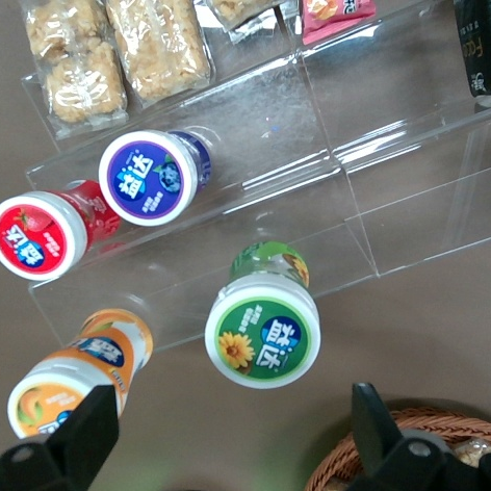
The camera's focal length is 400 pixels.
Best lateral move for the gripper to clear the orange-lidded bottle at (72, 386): right.
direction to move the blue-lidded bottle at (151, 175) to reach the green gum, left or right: right
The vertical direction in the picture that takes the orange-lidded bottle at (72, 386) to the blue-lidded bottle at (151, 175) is up.
